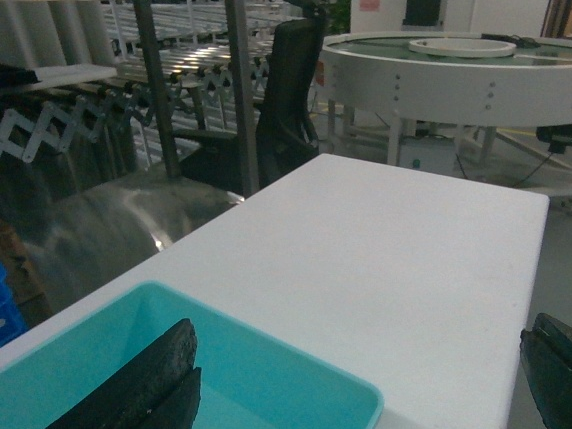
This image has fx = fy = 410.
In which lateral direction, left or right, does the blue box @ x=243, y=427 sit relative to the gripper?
Left, judging by the image.
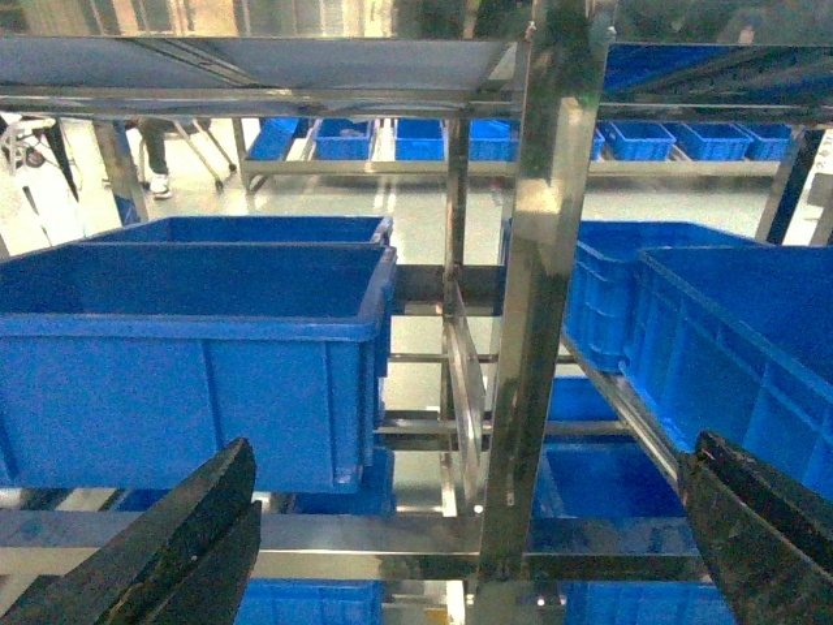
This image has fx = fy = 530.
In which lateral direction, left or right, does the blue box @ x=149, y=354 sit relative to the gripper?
Left, judging by the image.
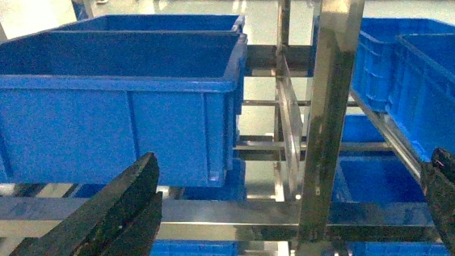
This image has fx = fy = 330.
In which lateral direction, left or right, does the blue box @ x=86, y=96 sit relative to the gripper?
Left, judging by the image.
